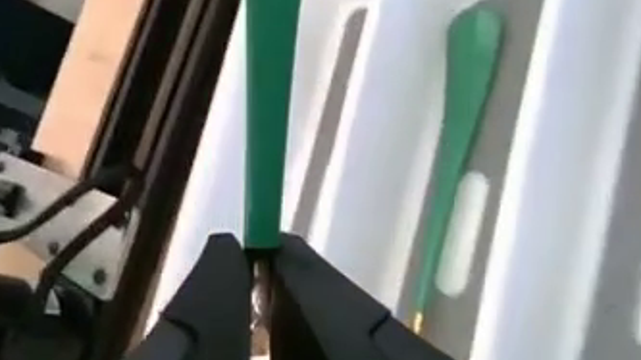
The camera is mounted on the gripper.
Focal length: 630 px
Tell me by how much the surface at (x=45, y=282) is farther from the camera than the surface at (x=326, y=295).
(A) 22.8 cm (B) 42.3 cm (C) 78.4 cm
Answer: A
Depth check: which is nearer the camera, the surface at (x=39, y=153) or the surface at (x=89, y=212)?
(A) the surface at (x=89, y=212) (B) the surface at (x=39, y=153)
Answer: A
How far off is the surface at (x=135, y=353) from the surface at (x=45, y=282)?
(A) 16.3 cm (B) 27.7 cm (C) 5.6 cm (D) 9.6 cm
Answer: B
Quick one: depth of the surface at (x=135, y=353)?
(A) 12.9 cm (B) 26.5 cm (C) 6.3 cm (D) 54.5 cm
Answer: C
Can you tell how far the surface at (x=434, y=206) is from the camera?
(A) 22.9 cm (B) 40.8 cm
Answer: A
Find the depth of the surface at (x=220, y=280).
(A) 3.8 cm (B) 18.1 cm (C) 1.7 cm (D) 8.3 cm
Answer: D
How far apart, point to point, are the surface at (x=39, y=153) and the surface at (x=220, y=280)?
(A) 22.4 cm (B) 12.9 cm (C) 39.1 cm
Answer: C
